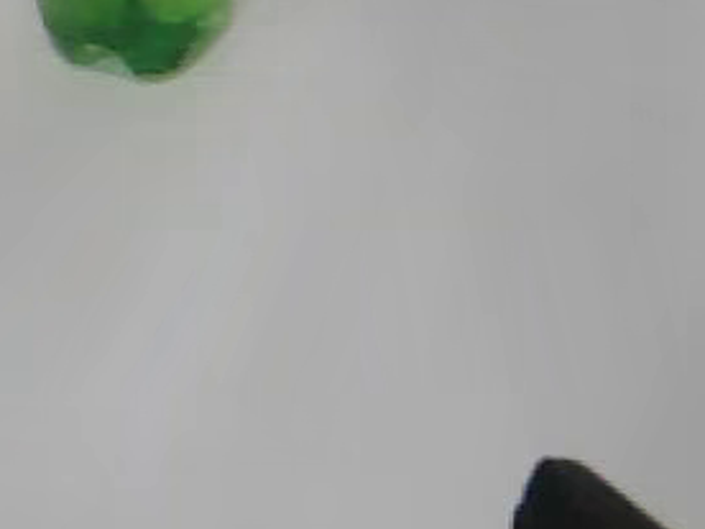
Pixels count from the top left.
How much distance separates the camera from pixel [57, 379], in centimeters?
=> Approximately 32.7 centimeters.
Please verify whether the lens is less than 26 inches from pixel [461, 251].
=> yep
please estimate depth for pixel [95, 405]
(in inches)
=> Estimated at 12.8 inches.
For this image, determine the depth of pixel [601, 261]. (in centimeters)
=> The camera is 36.7 centimeters from pixel [601, 261].
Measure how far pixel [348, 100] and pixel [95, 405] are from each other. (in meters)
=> Close to 0.128 meters.
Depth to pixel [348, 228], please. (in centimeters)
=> That's 36.4 centimeters.
